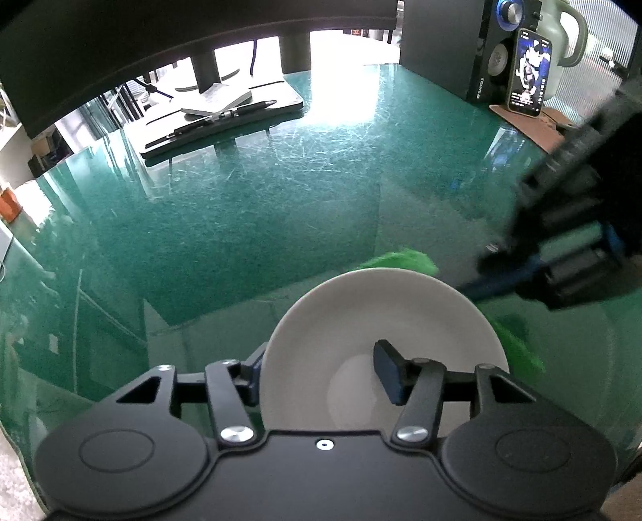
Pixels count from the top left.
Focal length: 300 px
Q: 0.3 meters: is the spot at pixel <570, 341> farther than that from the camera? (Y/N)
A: N.
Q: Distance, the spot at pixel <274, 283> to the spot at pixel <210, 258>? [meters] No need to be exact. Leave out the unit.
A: 0.06
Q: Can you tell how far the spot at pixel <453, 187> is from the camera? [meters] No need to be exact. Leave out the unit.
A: 0.26
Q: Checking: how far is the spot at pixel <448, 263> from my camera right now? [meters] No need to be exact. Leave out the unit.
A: 0.21
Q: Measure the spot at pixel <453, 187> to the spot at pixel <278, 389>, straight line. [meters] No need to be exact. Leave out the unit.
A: 0.24
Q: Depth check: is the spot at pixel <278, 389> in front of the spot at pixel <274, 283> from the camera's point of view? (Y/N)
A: Y.
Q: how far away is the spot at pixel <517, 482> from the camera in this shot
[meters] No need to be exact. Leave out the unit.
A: 0.04
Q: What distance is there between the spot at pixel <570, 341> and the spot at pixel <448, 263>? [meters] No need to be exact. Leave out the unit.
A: 0.12
